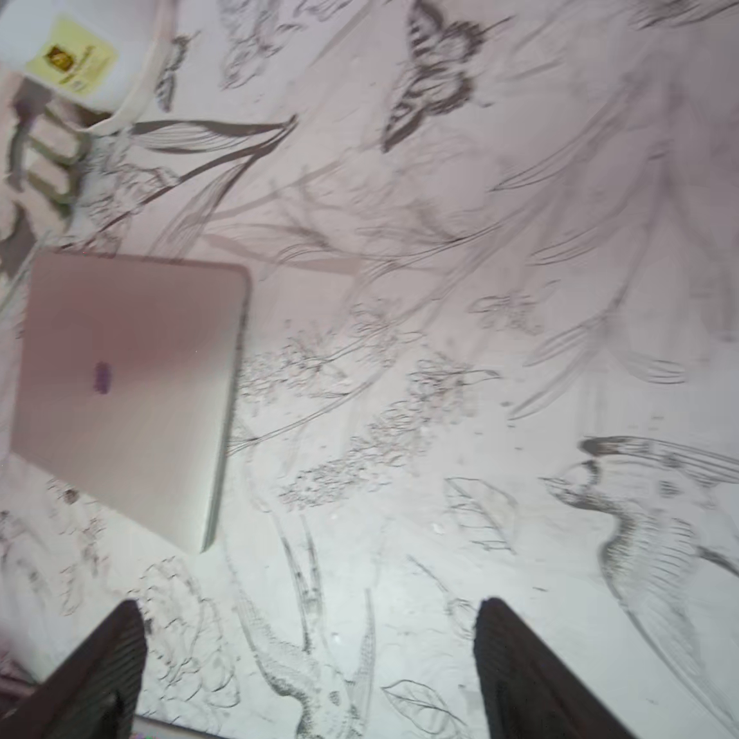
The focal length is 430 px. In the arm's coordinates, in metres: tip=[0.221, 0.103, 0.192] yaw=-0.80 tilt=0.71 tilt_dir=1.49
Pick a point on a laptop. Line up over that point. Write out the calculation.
Laptop: pixel (132, 328)
Where the gripper would land: (464, 485)
Offset right in the image ≈ -0.288 m
Offset up in the image ≈ 0.107 m
Image right, in the arm's axes = (cos(yaw), sin(yaw)) = (cos(-0.80), sin(-0.80)) = (0.697, -0.717)
Image up, in the arm's axes = (-sin(yaw), cos(yaw)) = (0.717, 0.697)
Move = offset right × image right + offset up × image up = -0.288 × (0.697, -0.717) + 0.107 × (0.717, 0.697) = (-0.124, 0.281) m
Goal = tip + move = (0.221, 0.103) + (-0.124, 0.281) = (0.097, 0.384) m
Length of the move = √((-0.124)² + 0.281²) = 0.307 m
Lined up before the move (within 0.02 m)? 0.307 ≥ 0.02, so no
